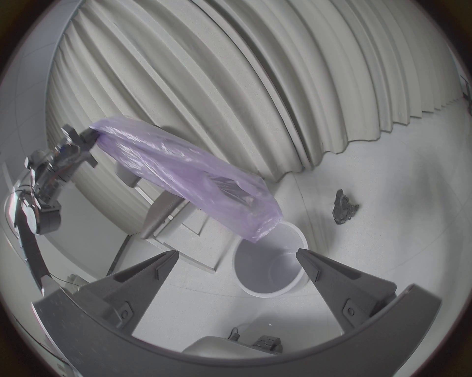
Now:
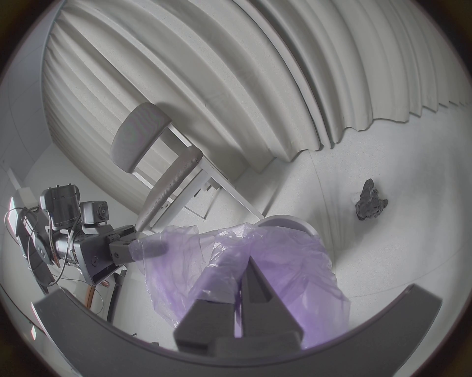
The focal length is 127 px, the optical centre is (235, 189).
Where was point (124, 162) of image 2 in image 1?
[126, 178]
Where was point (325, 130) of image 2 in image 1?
[305, 154]
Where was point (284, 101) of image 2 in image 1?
[271, 131]
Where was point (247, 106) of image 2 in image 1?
[240, 135]
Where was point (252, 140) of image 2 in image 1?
[243, 164]
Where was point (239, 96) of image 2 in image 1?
[234, 126]
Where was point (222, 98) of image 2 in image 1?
[220, 127]
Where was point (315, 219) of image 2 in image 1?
[300, 227]
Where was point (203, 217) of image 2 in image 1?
[197, 234]
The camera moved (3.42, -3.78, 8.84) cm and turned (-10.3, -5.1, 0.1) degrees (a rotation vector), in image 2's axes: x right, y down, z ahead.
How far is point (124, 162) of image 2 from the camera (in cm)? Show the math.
In image 1: (126, 178)
Lens distortion: too large to triangulate
Estimated depth ~ 55.3 cm
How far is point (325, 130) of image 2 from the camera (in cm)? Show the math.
In image 1: (305, 154)
Lens distortion: too large to triangulate
Estimated depth ~ 49.0 cm
